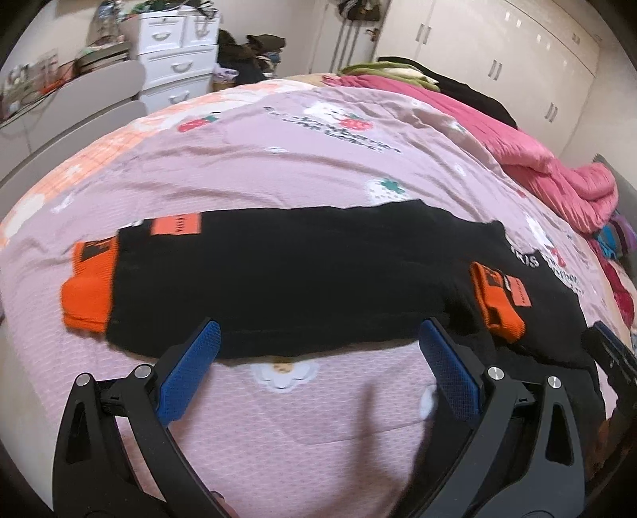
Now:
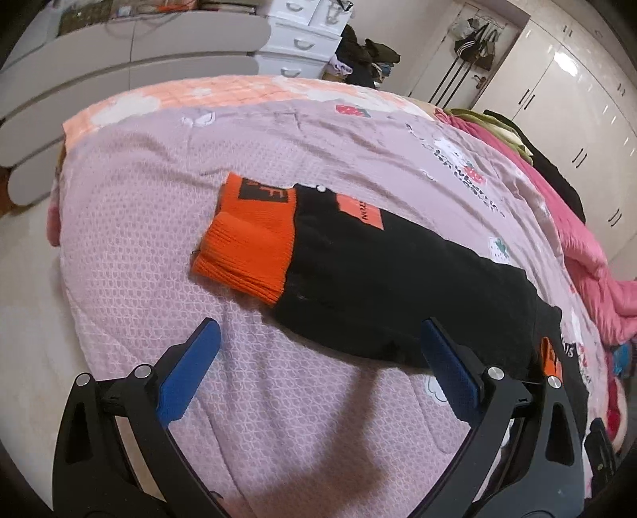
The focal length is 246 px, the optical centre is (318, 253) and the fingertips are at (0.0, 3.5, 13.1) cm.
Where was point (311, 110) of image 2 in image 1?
[154, 144]
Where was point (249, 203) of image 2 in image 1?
[87, 262]
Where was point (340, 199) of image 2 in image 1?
[156, 224]
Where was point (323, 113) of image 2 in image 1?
[164, 141]
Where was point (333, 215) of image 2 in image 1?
[147, 242]
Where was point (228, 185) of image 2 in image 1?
[75, 253]
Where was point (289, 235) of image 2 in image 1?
[110, 276]
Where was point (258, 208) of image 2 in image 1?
[93, 263]
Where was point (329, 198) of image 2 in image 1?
[145, 228]
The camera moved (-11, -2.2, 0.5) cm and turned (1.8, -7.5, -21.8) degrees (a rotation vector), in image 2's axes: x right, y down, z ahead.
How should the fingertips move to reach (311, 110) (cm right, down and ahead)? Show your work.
In image 1: (154, 144)
Lens distortion: too large to triangulate
Estimated depth ≈ 27.9 cm
Right of the camera ≈ -0.9 cm
Down from the camera ≈ -18.6 cm
From the fingertips = (right, down, depth) − fingertips = (-0.9, -18.6, 27.9) − (0.0, 3.5, 13.1) = (-0.9, -22.1, 14.8) cm
Would the fingertips close on that exact spot? no
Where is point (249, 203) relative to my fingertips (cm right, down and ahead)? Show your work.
In image 1: (87, 262)
Lens distortion: too large to triangulate
Estimated depth ≈ 14.3 cm
Right of the camera ≈ -4.2 cm
Down from the camera ≈ -3.0 cm
From the fingertips = (right, down, depth) − fingertips = (-4.2, -3.0, 14.3) − (0.0, 3.5, 13.1) = (-4.2, -6.5, 1.2) cm
Would the fingertips close on that exact spot? no
